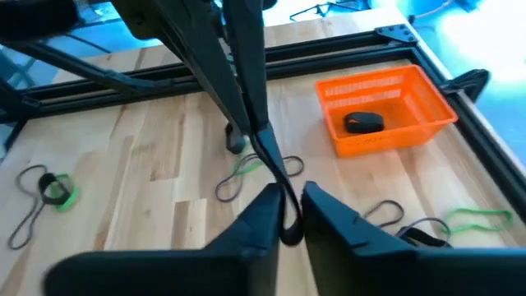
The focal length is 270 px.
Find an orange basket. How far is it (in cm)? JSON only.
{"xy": [386, 108], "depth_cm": 41.0}
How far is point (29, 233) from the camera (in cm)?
35.9
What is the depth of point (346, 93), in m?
0.400
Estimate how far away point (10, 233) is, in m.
0.363
